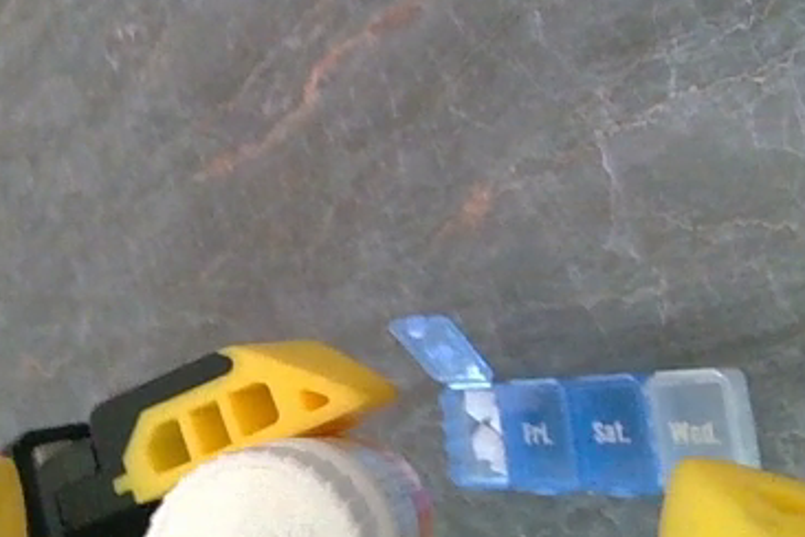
Prompt: How far are the tips of the gripper jaws from the organizer located at 597,430 (inches)? Tell me briefly.
Response: Close to 9.1 inches.

